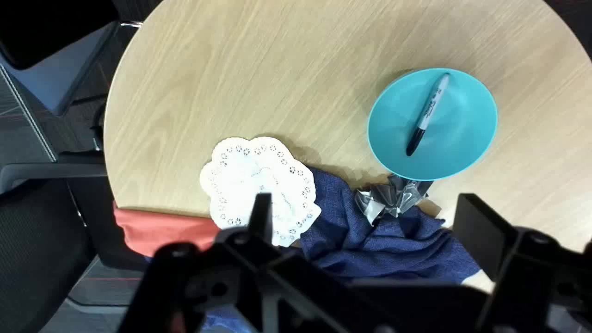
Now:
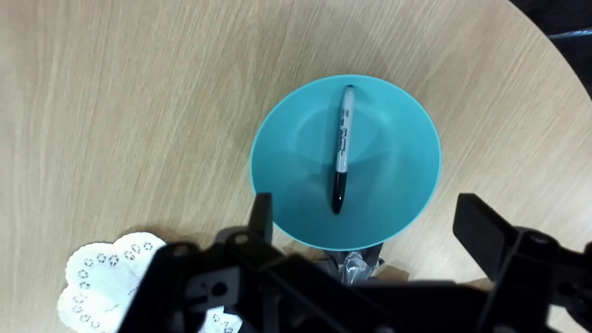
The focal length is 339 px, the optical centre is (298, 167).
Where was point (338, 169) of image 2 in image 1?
[420, 127]
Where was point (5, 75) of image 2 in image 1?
[219, 13]
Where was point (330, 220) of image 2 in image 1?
[404, 158]
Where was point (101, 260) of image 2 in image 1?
[238, 149]
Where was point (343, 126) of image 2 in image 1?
[433, 99]
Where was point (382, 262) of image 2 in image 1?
[427, 195]
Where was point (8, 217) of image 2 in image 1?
[187, 107]
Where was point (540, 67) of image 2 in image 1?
[583, 89]
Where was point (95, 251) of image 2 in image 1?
[236, 143]
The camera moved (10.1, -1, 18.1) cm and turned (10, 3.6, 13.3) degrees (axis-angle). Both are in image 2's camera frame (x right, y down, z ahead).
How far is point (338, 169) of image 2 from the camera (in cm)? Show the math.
Same point in image 1: (420, 127)
Lens distortion: small
Without the rotation = (420, 127) rotated by (-10, -3.6, -13.3) degrees = (390, 162)
Disparity in x = 390 − 338 = 52 px
Pixels from centre = 390 − 298 = 92 px
Depth = (focal length × move right − pixels from centre × move ahead) ÷ disparity = (339 × 10.1 − 92 × 18.1) ÷ 52 = (3423.9 − 1665.2) ÷ 52 = 1758.7 ÷ 52 = 33.8 cm
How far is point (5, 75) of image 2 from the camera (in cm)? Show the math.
Same point in image 1: (219, 13)
Lens distortion: small
Without the rotation = (219, 13) rotated by (-10, -3.6, -13.3) degrees = (176, 100)
Disparity in x = 176 − 5 = 171 px
Pixels from centre = 176 − 298 = -122 px
Depth = (focal length × move right − pixels from centre × move ahead) ÷ disparity = (339 × 10.1 − (-122) × 18.1) ÷ 171 = (3423.9 − (-2208.2)) ÷ 171 = 5632.1 ÷ 171 = 32.9 cm
